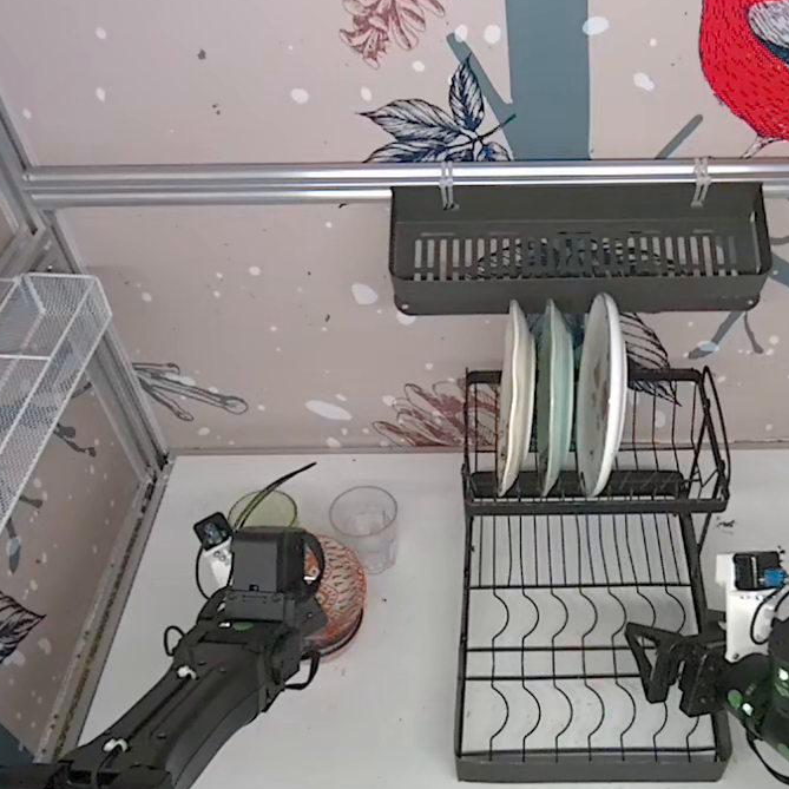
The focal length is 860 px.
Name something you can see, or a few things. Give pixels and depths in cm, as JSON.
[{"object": "horizontal aluminium frame bar", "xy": [41, 181], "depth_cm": 94.4}, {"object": "pale green plate", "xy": [554, 368], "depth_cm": 78.0}]
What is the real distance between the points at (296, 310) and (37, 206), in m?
0.301
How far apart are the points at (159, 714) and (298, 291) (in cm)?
68.4
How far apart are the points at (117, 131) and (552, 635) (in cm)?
73.4
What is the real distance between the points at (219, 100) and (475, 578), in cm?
60.0
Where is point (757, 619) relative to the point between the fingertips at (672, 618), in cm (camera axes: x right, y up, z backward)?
4.4, 1.4, 13.2
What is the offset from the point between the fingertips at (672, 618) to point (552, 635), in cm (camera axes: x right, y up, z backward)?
-10.7, -4.1, -19.1
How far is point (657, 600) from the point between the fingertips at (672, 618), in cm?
22.3
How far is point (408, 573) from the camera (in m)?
1.113
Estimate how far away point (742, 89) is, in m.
0.911
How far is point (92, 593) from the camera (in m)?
1.139
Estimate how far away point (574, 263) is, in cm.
106.9
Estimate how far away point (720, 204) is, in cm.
95.4
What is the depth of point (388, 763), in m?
0.922
